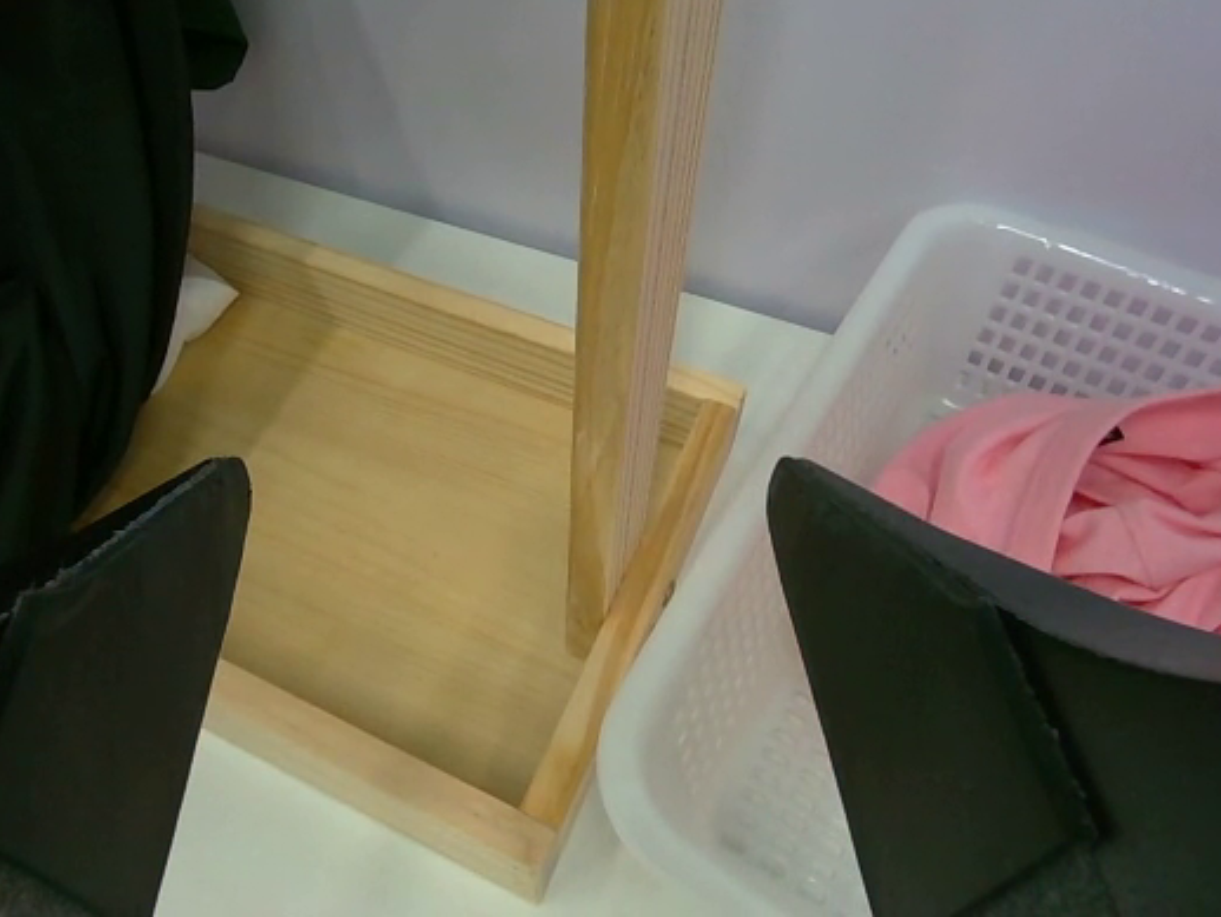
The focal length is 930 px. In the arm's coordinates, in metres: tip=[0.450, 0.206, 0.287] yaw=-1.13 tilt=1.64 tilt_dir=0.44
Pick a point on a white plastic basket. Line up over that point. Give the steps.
White plastic basket: pixel (720, 687)
Where the gripper would land: (528, 877)
Offset right in the picture ≈ 0.071 m
Offset up in the picture ≈ 0.059 m
Picture right, in the arm's axes = (cos(yaw), sin(yaw)) = (cos(-1.13), sin(-1.13)) = (0.427, -0.904)
Picture up, in the arm's axes = (-sin(yaw), cos(yaw)) = (0.904, 0.427)
Move = offset right · picture right + offset up · picture up = 0.071 · (0.427, -0.904) + 0.059 · (0.904, 0.427) = (0.084, -0.039) m
Target = tip + move = (0.450, 0.206) + (0.084, -0.039) = (0.534, 0.167) m
Distance to move = √(0.084² + (-0.039)²) = 0.093 m
Lined up before moving (within 0.02 m)? 0.093 ≥ 0.02, so no
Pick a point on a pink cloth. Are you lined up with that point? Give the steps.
Pink cloth: pixel (1097, 484)
Where the gripper would land: (528, 877)
Offset right in the picture ≈ 0.228 m
Offset up in the picture ≈ 0.128 m
Picture right, in the arm's axes = (cos(yaw), sin(yaw)) = (cos(-1.13), sin(-1.13)) = (0.427, -0.904)
Picture up, in the arm's axes = (-sin(yaw), cos(yaw)) = (0.904, 0.427)
Move = offset right · picture right + offset up · picture up = 0.228 · (0.427, -0.904) + 0.128 · (0.904, 0.427) = (0.213, -0.151) m
Target = tip + move = (0.450, 0.206) + (0.213, -0.151) = (0.663, 0.055) m
Distance to move = √(0.213² + (-0.151)²) = 0.261 m
Lined up (within 0.02 m)? 0.261 ≥ 0.02, so no
